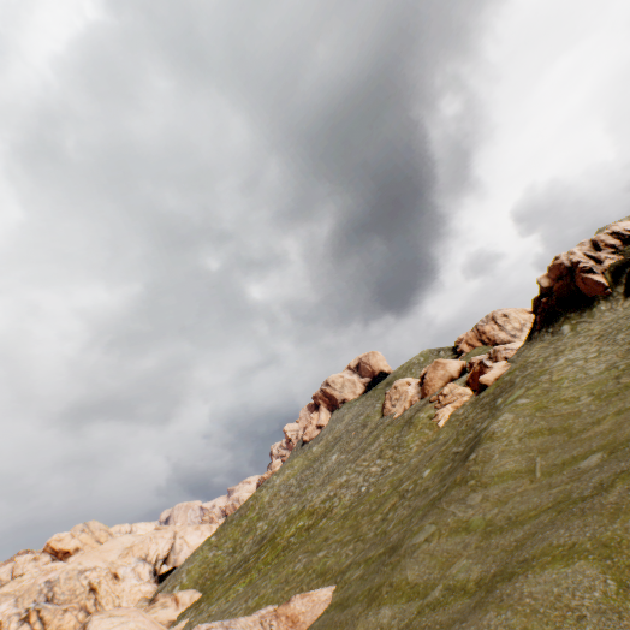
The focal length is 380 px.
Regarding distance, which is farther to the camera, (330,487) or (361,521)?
(330,487)

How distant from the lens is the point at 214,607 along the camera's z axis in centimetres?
3704

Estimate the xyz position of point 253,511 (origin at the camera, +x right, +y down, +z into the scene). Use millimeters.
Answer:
(-12549, 39660, 76412)

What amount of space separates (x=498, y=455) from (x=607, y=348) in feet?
37.7

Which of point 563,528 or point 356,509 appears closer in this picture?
point 563,528

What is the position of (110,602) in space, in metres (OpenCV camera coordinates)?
(-35.05, 49.27, 63.92)

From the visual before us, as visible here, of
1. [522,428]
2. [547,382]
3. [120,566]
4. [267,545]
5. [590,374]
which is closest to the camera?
[522,428]

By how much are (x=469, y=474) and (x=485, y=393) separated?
1686 cm

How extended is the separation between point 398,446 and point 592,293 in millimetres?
30714

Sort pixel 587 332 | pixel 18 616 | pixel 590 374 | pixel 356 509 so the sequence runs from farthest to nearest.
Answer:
1. pixel 18 616
2. pixel 356 509
3. pixel 587 332
4. pixel 590 374

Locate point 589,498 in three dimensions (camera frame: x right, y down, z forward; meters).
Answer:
(6.25, 4.20, 8.93)

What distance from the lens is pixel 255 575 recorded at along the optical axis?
39681 millimetres

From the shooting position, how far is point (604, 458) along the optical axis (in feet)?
36.7

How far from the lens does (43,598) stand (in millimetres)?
58810

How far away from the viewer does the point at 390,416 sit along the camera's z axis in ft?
254

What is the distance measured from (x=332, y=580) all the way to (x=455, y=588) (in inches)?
563

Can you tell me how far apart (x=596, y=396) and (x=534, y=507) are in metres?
9.19

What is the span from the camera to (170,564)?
253 ft

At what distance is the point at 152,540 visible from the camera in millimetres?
77818

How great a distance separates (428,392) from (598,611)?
2612 inches

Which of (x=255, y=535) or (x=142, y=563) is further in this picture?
(x=142, y=563)

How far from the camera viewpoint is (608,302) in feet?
98.7

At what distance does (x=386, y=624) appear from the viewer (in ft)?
34.5
